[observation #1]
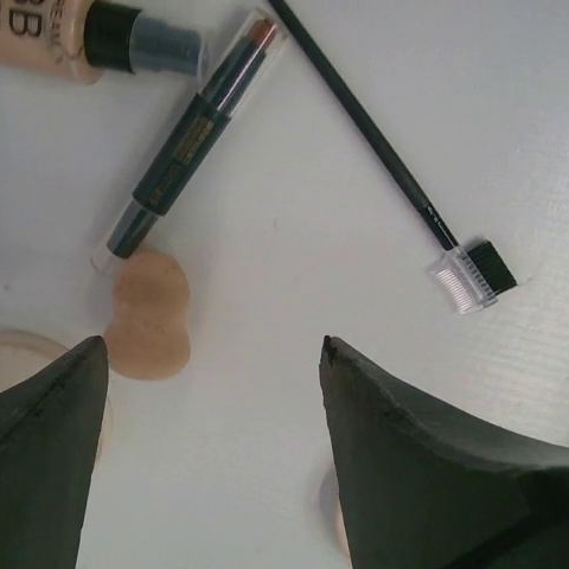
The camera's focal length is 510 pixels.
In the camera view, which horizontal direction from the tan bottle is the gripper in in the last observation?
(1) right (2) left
1
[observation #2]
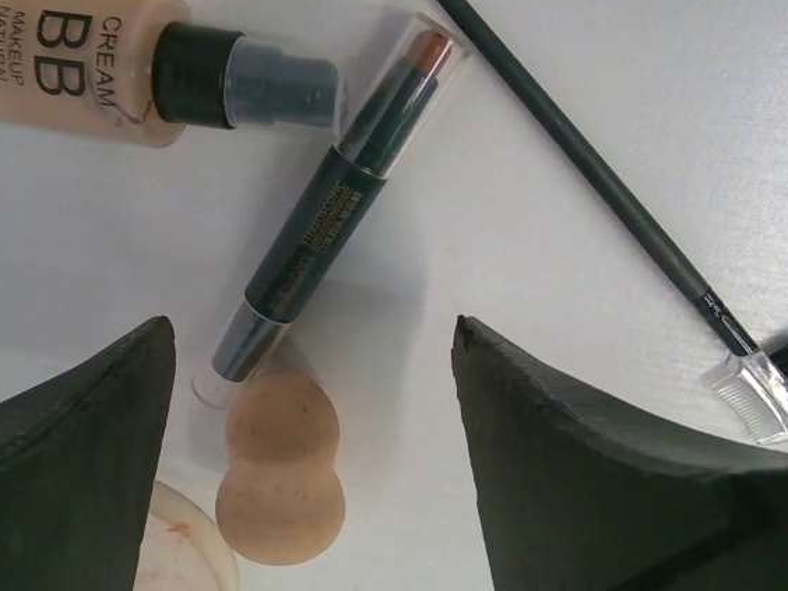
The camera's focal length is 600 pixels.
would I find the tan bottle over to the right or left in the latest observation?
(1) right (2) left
2
